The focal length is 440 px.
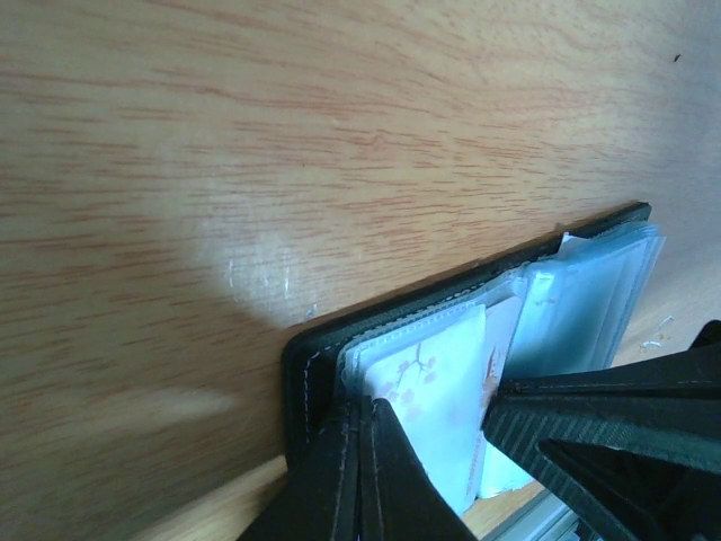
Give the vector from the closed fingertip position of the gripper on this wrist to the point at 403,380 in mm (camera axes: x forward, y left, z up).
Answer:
(2, -10, 9)

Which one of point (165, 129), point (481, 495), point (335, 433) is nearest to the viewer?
point (165, 129)

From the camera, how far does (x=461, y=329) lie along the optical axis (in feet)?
0.344

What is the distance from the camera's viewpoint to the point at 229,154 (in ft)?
0.203

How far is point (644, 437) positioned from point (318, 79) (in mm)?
117

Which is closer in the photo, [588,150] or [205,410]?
[205,410]

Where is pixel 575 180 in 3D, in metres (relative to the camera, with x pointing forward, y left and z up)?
(0.127, -0.063, 0.025)

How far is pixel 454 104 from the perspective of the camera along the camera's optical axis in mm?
85

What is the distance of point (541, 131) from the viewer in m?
0.107

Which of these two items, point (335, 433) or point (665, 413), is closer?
point (335, 433)

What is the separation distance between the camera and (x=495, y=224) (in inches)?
4.33

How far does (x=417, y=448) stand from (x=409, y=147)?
75 mm

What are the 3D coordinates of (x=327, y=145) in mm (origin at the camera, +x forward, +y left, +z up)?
(71, 5, 20)

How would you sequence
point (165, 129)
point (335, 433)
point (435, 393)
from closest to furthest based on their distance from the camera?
point (165, 129)
point (335, 433)
point (435, 393)

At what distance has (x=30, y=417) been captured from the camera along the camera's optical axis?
2.30 inches

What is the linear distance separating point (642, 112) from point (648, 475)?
11.7 cm

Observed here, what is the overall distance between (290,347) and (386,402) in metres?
0.023

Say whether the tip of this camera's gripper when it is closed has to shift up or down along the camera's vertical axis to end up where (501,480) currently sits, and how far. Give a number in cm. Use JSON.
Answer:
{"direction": "down", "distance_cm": 4.2}

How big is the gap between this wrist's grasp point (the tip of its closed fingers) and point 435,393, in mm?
23

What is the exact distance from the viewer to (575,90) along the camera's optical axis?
11.0cm

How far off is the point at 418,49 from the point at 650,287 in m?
0.203

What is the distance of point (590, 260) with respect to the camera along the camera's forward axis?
0.129 m

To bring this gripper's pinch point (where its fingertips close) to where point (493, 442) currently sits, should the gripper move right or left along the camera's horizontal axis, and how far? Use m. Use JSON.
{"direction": "right", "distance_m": 0.041}

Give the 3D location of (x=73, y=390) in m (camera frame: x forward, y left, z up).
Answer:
(0.061, 0.039, -0.017)

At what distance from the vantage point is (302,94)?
0.065 metres

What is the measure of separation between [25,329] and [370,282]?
0.057 m

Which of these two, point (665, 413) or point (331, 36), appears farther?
point (665, 413)
